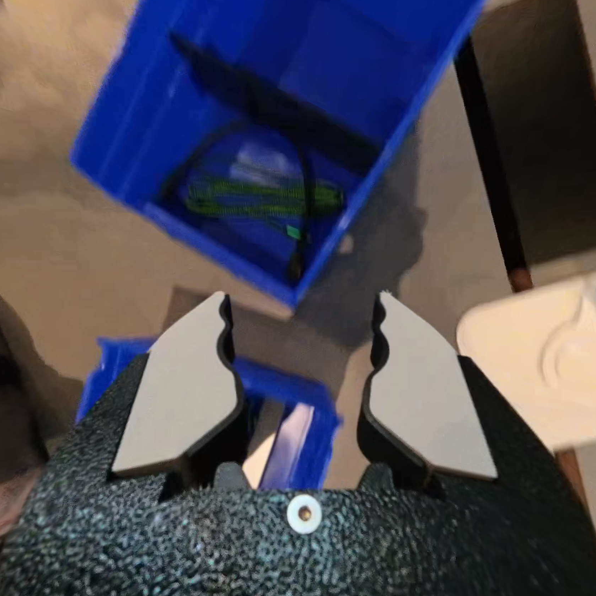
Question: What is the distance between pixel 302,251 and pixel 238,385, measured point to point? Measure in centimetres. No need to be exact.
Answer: 23

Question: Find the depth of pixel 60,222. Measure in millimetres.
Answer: 344

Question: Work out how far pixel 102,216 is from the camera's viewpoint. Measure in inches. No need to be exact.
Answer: 13

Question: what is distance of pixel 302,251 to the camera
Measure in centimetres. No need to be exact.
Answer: 30

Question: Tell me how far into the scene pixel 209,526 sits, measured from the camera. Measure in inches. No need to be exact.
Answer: 2

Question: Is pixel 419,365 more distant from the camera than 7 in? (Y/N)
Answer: N.

